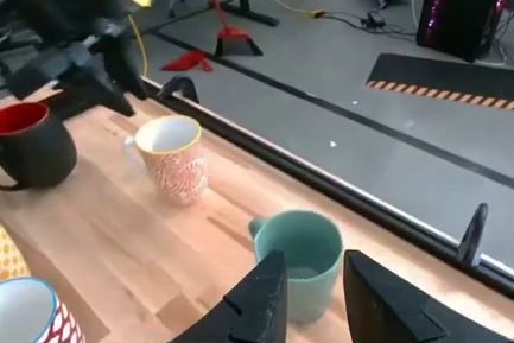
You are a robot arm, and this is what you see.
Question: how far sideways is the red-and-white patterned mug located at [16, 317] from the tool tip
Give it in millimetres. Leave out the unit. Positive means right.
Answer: -255

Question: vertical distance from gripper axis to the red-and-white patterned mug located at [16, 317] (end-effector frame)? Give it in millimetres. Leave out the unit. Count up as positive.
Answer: -167

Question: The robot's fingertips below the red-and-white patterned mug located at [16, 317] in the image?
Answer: no

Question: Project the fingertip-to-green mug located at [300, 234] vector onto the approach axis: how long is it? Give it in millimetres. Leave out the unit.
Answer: 288

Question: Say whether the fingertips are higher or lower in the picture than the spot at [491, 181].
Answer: lower

